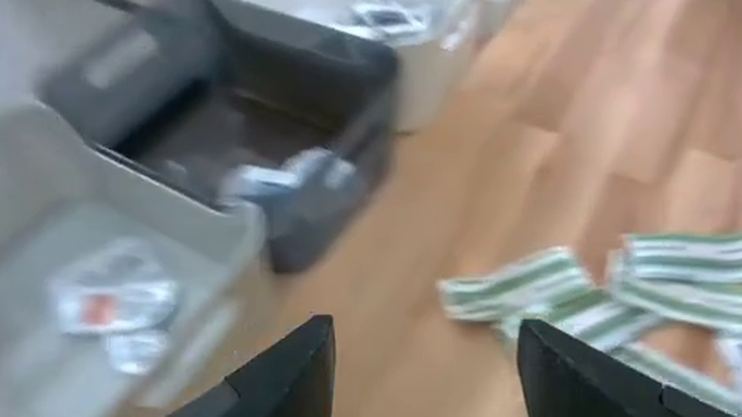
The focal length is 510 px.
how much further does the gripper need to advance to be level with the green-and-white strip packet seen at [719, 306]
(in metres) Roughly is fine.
0.17 metres
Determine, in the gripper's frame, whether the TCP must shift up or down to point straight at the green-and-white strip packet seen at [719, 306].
down
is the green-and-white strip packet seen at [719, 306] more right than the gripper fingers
yes
